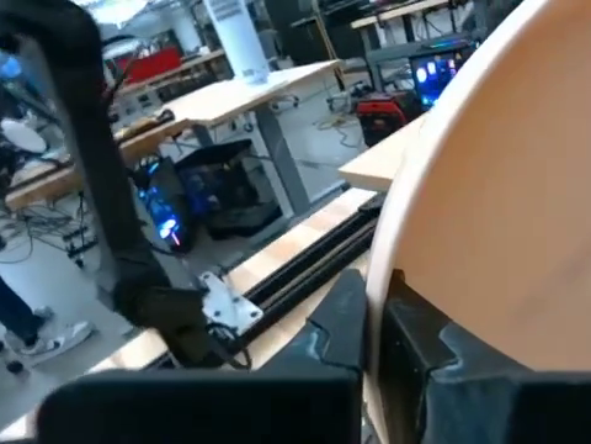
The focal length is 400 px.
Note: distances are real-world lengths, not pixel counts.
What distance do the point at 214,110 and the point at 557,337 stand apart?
1778 millimetres

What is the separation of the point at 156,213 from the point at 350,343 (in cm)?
252.1

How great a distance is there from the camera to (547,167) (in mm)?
111

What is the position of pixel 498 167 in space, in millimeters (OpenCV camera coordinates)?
(56, -15, 107)

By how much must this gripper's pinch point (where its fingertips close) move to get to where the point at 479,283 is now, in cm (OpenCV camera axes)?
(3.6, 0.1, 0.8)

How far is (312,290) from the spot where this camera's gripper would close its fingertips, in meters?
0.454

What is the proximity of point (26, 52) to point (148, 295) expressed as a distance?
0.832 feet

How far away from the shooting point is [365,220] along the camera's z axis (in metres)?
0.639

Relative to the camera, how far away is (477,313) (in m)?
0.117

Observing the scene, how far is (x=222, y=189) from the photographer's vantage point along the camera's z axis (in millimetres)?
2441

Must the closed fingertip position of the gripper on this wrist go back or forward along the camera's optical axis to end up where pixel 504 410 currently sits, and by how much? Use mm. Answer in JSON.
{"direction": "back", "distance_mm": 72}

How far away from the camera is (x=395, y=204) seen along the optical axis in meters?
0.087

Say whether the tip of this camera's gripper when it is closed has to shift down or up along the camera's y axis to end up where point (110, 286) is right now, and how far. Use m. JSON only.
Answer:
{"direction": "down", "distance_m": 0.049}

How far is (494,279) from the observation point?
118mm

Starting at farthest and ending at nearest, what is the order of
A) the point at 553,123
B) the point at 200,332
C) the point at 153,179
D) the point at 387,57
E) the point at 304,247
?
the point at 387,57 → the point at 153,179 → the point at 304,247 → the point at 200,332 → the point at 553,123

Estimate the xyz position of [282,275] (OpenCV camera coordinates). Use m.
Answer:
(-0.018, 0.077, 0.585)

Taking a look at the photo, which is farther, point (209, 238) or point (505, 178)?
point (209, 238)

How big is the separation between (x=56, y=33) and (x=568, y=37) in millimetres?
404

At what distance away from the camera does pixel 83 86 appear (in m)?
0.389

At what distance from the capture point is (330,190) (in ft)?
8.103

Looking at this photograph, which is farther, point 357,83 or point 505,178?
point 357,83

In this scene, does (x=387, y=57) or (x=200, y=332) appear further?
(x=387, y=57)

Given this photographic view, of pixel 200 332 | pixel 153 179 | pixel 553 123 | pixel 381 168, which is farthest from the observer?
pixel 153 179

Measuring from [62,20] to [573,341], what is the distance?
0.440 m

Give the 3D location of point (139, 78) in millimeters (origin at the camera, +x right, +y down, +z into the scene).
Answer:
(-1268, -1176, 3364)

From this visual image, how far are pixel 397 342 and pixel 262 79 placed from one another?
1859 millimetres

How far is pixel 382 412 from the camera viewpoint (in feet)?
0.289
